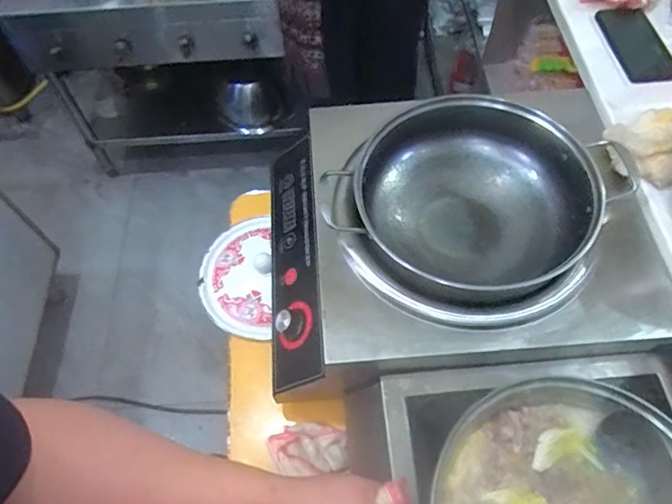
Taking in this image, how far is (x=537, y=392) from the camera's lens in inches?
21.62

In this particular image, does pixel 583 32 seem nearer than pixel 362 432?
No

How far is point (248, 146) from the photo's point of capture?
1.697 m

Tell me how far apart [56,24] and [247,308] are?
89.5 cm

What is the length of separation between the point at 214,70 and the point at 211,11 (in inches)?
7.80

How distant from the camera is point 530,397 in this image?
1.802ft

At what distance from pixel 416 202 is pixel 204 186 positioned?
1.164 meters

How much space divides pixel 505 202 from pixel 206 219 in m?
1.170

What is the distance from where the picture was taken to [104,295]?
155.9 centimetres

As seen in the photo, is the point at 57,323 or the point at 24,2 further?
the point at 57,323

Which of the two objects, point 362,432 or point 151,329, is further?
point 151,329

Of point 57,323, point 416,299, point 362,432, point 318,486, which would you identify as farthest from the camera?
point 57,323

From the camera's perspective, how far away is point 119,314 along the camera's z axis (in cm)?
152.3

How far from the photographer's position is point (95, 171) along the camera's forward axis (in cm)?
178.5

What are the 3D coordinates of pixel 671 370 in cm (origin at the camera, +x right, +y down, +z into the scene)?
(40.2, 14.2, 61.1)

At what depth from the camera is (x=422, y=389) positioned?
1.990ft

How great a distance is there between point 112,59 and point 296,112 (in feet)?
1.766

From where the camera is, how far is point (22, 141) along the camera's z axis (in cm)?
186.5

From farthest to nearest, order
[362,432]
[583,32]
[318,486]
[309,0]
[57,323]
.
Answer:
[57,323] > [309,0] > [583,32] > [362,432] > [318,486]

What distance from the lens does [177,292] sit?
157.5cm

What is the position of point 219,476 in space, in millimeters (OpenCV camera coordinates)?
(-92, 177, 403)

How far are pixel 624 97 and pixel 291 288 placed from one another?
56.4cm

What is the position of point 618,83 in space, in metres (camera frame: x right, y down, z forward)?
(0.423, -0.253, 0.765)
